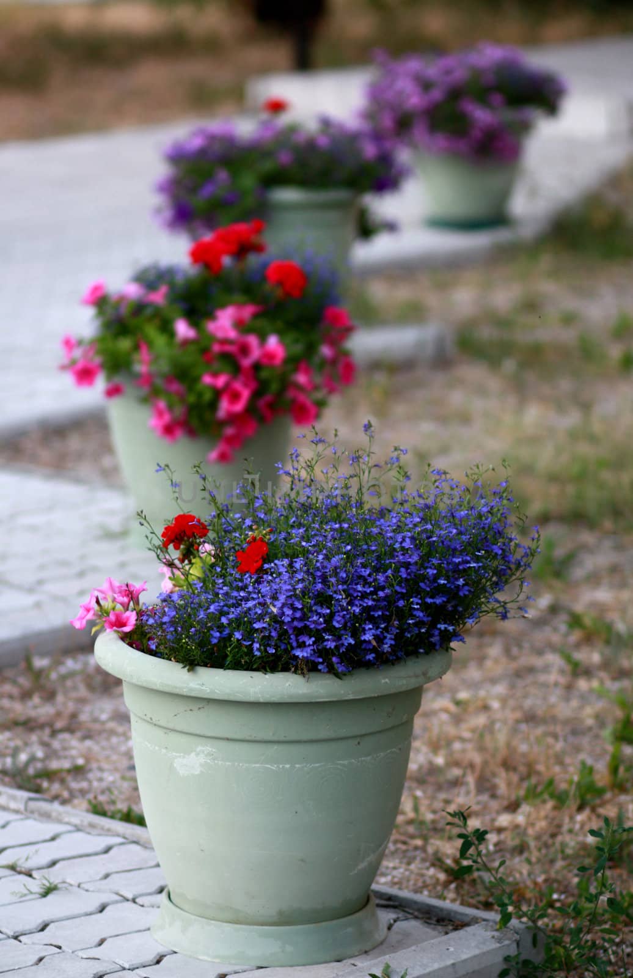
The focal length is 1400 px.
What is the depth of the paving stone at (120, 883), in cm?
311.3
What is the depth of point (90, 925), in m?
2.887
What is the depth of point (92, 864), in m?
3.211
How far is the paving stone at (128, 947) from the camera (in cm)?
277.9
